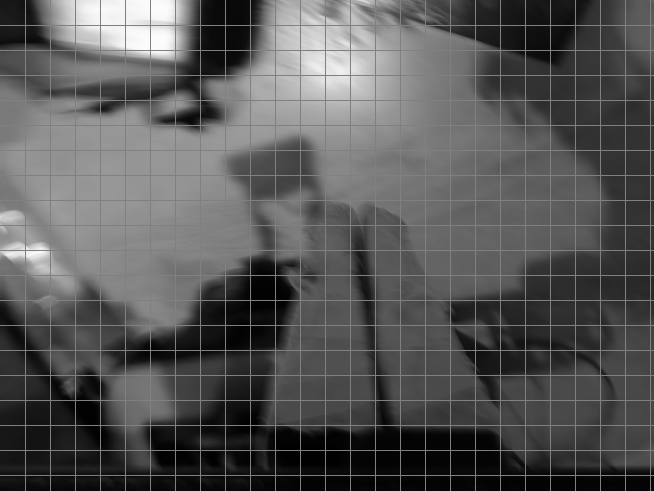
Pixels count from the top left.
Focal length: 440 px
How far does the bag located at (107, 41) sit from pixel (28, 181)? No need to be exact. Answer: approx. 32 centimetres
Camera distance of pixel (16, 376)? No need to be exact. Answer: approx. 80 centimetres
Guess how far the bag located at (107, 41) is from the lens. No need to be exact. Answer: approx. 61 centimetres
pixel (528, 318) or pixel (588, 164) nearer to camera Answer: pixel (588, 164)
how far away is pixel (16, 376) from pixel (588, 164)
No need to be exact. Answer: approx. 103 centimetres
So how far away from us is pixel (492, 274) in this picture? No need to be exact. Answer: approx. 70 centimetres
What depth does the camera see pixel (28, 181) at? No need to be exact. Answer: approx. 76 centimetres
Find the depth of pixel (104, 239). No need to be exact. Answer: approx. 79 centimetres
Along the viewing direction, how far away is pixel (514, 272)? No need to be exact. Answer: approx. 70 centimetres
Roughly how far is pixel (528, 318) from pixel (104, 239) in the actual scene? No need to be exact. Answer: approx. 76 centimetres
